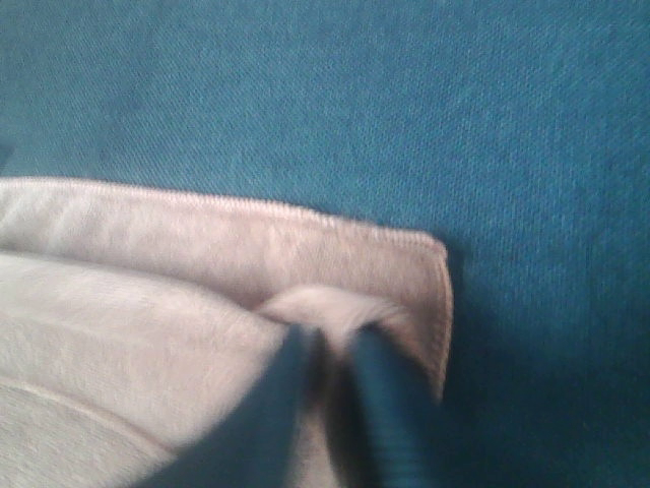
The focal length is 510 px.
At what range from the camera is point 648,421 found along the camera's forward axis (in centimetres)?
11.2

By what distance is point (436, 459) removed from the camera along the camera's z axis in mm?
65

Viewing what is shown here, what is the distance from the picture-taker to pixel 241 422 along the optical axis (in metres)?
0.076

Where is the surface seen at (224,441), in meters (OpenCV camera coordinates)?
(-0.014, 0.030, 0.071)

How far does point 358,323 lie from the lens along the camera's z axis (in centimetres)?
11.6

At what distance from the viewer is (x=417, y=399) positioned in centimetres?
8.2

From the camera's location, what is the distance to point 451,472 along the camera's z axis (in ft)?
0.203

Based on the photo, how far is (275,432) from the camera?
0.073 metres

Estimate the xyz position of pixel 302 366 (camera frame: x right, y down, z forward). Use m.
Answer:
(-0.004, 0.026, 0.095)

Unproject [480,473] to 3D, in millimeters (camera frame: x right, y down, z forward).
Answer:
(19, 29, 61)

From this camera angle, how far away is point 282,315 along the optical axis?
134mm

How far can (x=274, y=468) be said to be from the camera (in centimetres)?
6.4
